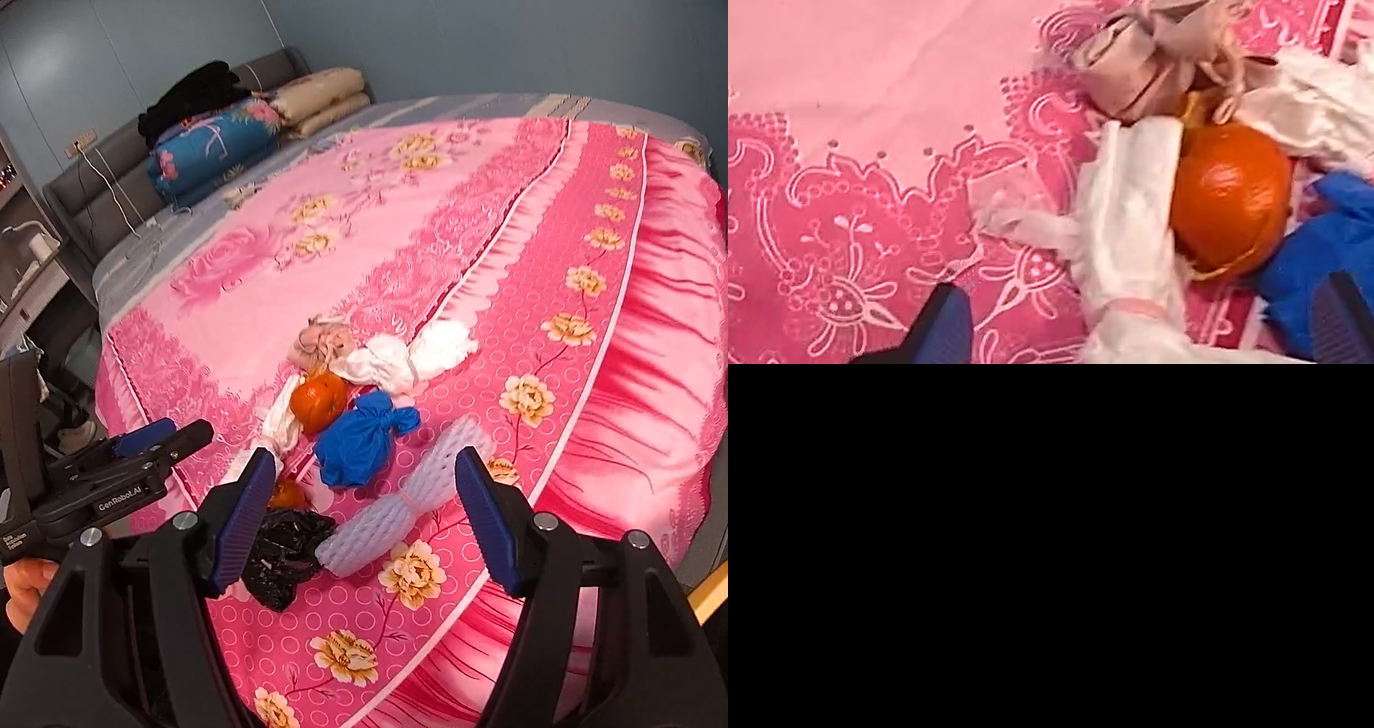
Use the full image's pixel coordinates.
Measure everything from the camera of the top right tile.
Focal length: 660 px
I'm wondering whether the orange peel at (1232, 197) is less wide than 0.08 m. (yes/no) yes
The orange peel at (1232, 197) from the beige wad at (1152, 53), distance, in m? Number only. 0.066
